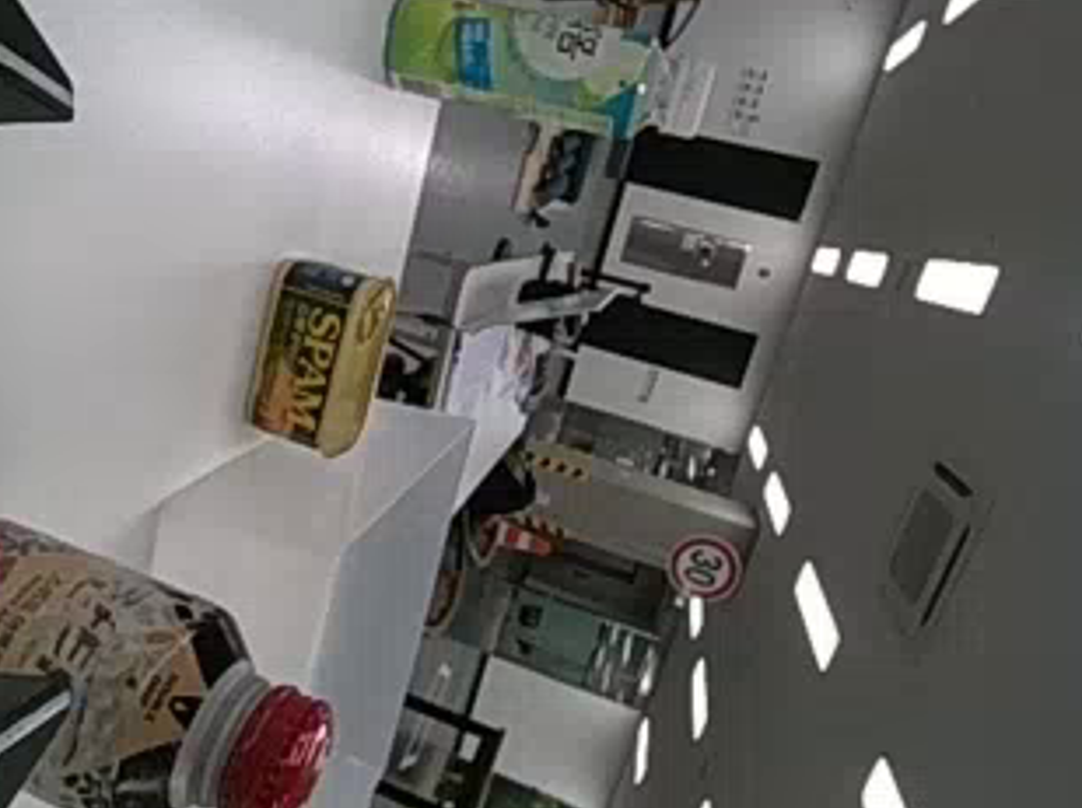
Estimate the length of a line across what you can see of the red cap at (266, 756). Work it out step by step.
Actual span ≈ 2.5 cm
Opposite edges: (234, 744), (316, 775)
Span in pixels = √((316 - 234)² + (775 - 744)²) = 88 px
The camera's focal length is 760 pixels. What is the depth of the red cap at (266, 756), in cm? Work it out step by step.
Distance from the camera = focal length × actual span / span in pixels = 760 × 2.5 / 88 = 21.6 cm
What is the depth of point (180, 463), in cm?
36.0
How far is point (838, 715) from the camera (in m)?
4.518
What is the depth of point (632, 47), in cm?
40.8
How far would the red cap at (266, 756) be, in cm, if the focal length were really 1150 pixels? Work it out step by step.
Distance from the camera = focal length × actual span / span in pixels = 1150 × 2.5 / 88 = 32.7 cm
